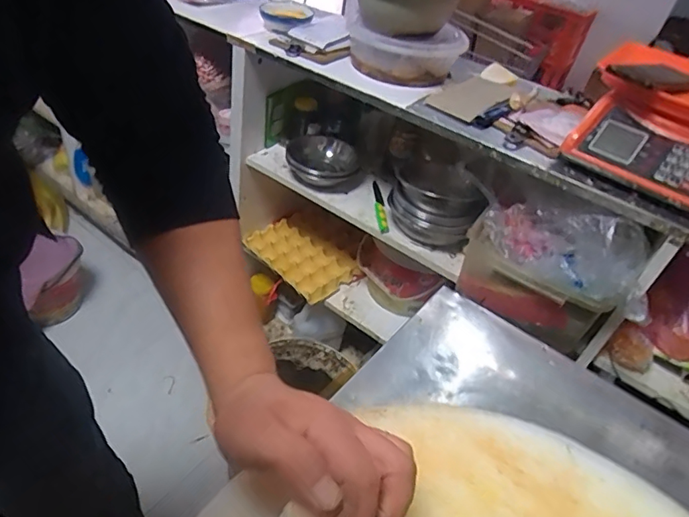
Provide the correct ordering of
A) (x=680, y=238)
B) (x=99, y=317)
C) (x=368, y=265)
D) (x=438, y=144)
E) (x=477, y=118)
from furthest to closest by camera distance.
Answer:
1. (x=99, y=317)
2. (x=368, y=265)
3. (x=438, y=144)
4. (x=477, y=118)
5. (x=680, y=238)

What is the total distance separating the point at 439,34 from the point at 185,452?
1156mm

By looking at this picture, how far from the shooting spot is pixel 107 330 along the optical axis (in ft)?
4.866

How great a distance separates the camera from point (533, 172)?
81.6 cm

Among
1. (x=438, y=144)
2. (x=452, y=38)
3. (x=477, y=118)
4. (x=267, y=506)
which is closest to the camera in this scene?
(x=267, y=506)

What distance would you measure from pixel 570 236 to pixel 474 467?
526 mm

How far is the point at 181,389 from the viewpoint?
1398mm

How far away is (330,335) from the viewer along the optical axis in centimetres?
139.2

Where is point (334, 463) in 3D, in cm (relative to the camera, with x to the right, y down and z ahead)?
(-0.6, 11.8, 29.3)

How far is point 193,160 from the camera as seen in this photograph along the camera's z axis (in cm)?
40.5

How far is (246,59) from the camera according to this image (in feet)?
3.573

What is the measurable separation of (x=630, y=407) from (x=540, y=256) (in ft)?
1.052

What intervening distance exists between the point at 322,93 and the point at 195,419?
0.928 metres

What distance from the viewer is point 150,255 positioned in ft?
1.293

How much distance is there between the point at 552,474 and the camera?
0.422 m

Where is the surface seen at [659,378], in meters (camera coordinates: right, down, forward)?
(0.529, 0.203, 0.909)

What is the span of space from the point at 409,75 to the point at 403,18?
0.100 meters

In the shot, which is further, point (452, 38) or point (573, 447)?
point (452, 38)

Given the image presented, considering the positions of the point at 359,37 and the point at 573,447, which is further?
the point at 359,37

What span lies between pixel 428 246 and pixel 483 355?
0.439m

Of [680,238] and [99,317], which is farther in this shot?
[99,317]

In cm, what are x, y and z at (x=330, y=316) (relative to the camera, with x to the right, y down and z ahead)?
(-4.0, 15.4, 134.9)

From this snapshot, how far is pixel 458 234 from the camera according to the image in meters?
0.994
